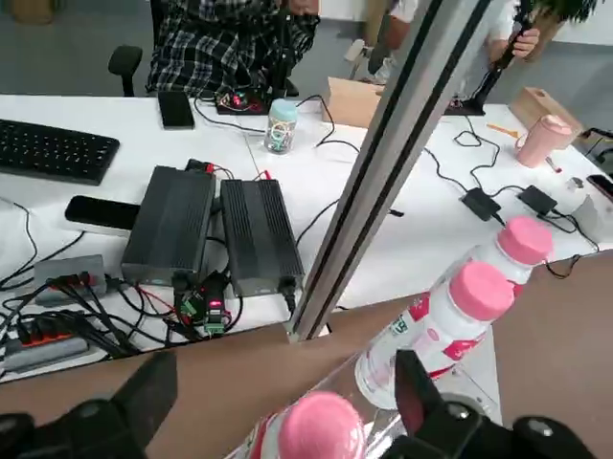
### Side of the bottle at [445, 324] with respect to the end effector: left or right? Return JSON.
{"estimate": "right"}

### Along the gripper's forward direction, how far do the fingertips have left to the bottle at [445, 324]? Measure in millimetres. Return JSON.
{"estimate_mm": 113}

